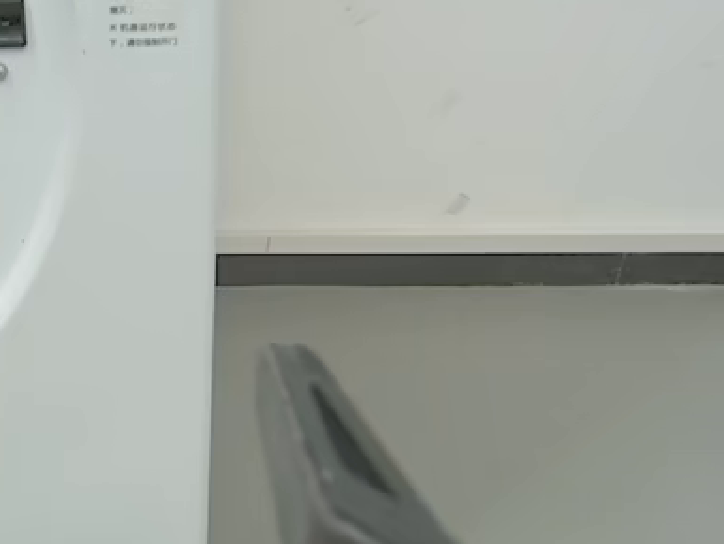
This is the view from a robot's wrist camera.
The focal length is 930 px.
What's the distance from my viewpoint to the spot at pixel 388,279 in cm? Just the number. 118.6
How far away from the viewer does the spot at pixel 130,285 sit in cm? Just the number. 46.0
At what distance from the camera does the spot at pixel 17,479 appear in cm? Just the number. 51.4
What's the z-distance of the spot at pixel 676,516 from the camera in cm? Just the number. 90.5
Is the separation between the spot at pixel 668,366 and the camera under 230 centimetres? (yes/no) Yes
depth from camera for the spot at pixel 698,132
Answer in cm. Just the number. 115.8
Compute the depth of the spot at pixel 363,330 in camera coordinates. Answer in cm. Just the number. 110.7
Checking: how far is the spot at pixel 388,279 from the spot at pixel 676,516 in cm? Just the number. 41.7
